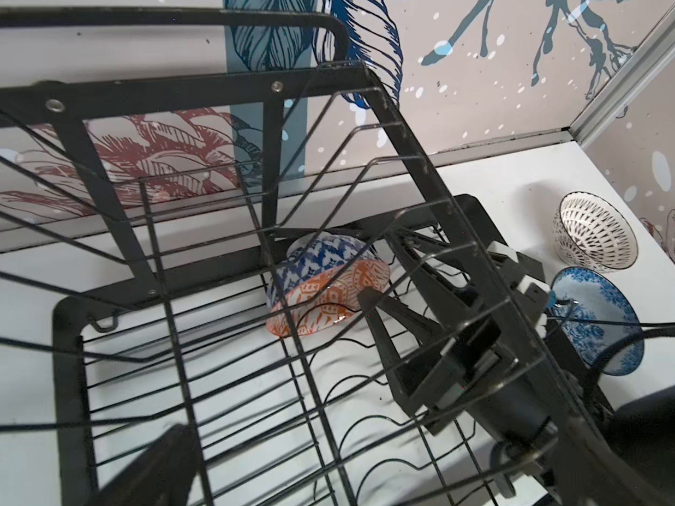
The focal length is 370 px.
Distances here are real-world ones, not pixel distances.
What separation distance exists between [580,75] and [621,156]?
0.609 feet

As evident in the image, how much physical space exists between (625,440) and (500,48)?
0.45 meters

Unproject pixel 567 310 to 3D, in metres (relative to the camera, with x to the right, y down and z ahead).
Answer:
(0.292, 0.067, 0.444)

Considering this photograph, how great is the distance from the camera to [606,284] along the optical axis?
0.42m

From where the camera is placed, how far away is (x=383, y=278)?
13.31 inches

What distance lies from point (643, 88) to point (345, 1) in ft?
1.87

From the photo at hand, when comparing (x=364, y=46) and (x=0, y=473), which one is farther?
(x=364, y=46)

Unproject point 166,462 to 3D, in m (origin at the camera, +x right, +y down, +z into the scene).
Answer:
(-0.038, 0.044, 0.090)

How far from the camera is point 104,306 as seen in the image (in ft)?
1.09

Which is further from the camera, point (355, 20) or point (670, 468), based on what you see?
point (355, 20)

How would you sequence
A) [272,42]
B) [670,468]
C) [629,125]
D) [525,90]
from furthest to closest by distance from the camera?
[629,125]
[525,90]
[272,42]
[670,468]

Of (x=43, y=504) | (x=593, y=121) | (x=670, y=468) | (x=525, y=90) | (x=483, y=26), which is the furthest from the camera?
(x=593, y=121)

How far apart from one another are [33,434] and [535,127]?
0.76 m

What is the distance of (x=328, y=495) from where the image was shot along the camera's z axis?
0.32m

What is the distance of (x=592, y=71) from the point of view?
556mm

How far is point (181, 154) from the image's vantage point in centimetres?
41.2

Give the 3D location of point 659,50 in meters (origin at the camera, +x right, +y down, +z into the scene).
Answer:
(0.518, -0.303, 0.525)

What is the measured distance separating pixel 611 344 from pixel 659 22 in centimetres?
47.6

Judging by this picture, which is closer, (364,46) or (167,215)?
(364,46)

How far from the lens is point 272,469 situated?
0.32 m

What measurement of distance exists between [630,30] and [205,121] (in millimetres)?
623

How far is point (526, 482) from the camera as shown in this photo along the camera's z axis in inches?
14.00

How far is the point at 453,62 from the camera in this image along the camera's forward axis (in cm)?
44.6
